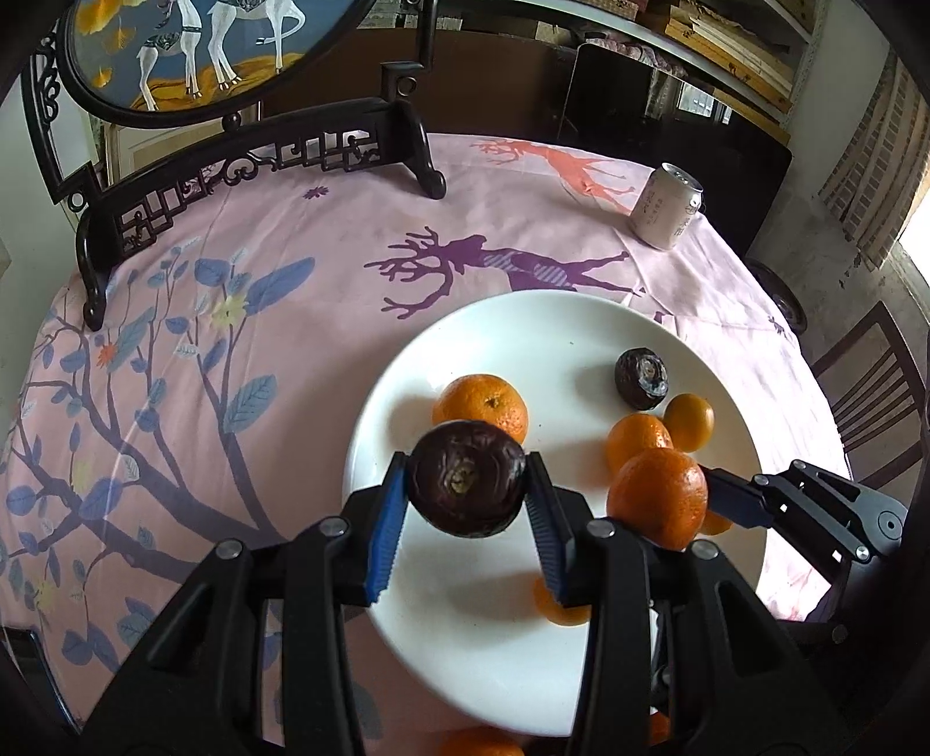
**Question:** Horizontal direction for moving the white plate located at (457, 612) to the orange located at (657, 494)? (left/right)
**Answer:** right

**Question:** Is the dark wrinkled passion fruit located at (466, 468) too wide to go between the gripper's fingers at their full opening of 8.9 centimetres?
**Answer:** no

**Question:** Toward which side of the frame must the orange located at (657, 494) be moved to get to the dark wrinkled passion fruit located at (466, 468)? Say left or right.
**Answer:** left

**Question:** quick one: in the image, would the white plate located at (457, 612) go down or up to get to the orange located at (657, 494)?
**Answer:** up

